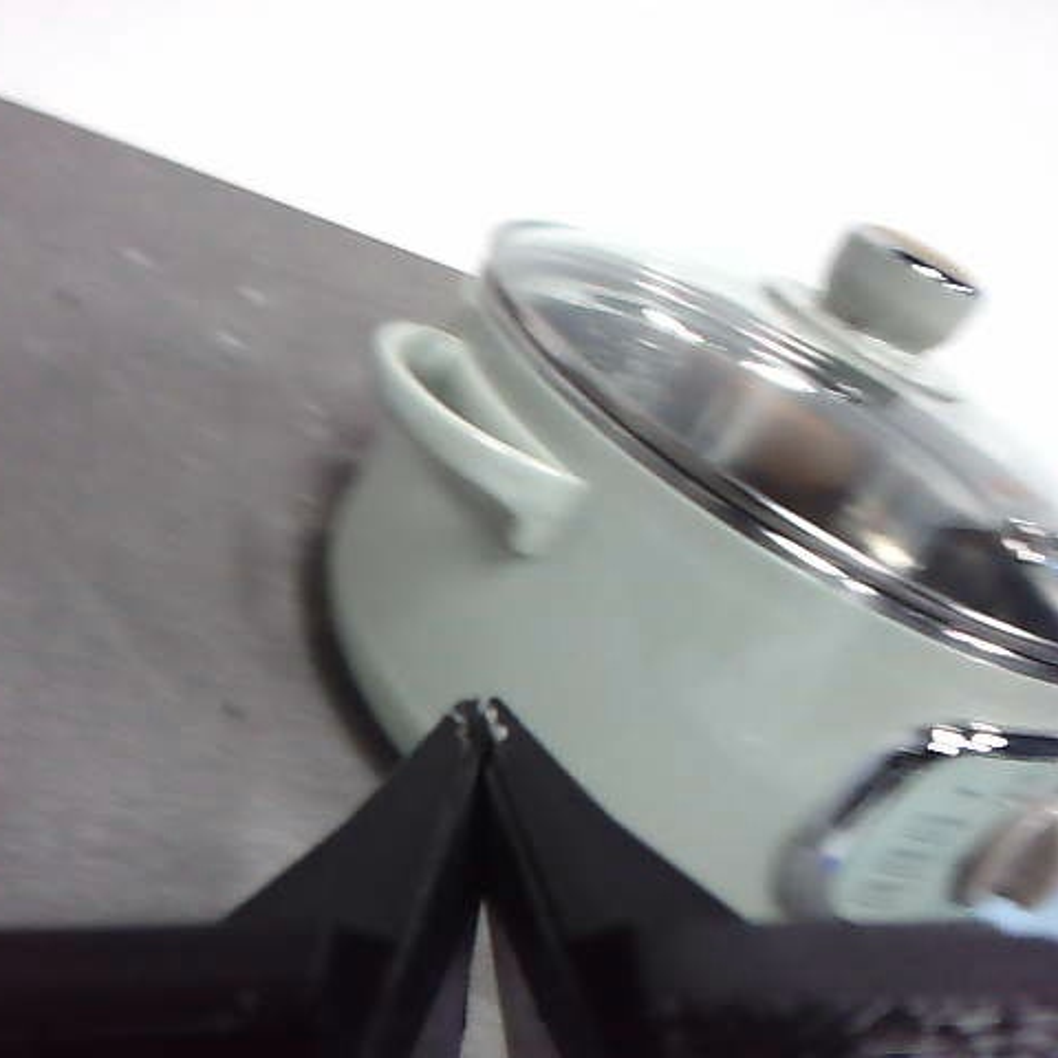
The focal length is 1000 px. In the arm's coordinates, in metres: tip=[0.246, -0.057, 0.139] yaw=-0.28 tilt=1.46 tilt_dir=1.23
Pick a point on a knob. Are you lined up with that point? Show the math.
Knob: at (891, 287)
Spot straight below the gripper: below the picture
Offset right in the picture ≈ 0.102 m
Offset up in the picture ≈ 0.182 m
Picture right, in the arm's axes = (cos(yaw), sin(yaw)) = (cos(-0.28), sin(-0.28)) = (0.961, -0.276)
Picture up, in the arm's axes = (-sin(yaw), cos(yaw)) = (0.276, 0.961)
Move = offset right * picture right + offset up * picture up = 0.102 * (0.961, -0.276) + 0.182 * (0.276, 0.961) = (0.148, 0.147) m
Goal = tip + move = (0.246, -0.057) + (0.148, 0.147) = (0.394, 0.090) m
Length of the move = sqrt(0.148^2 + 0.147^2) = 0.209 m
Lined up (within 0.02 m)? 0.209 >= 0.02, so no
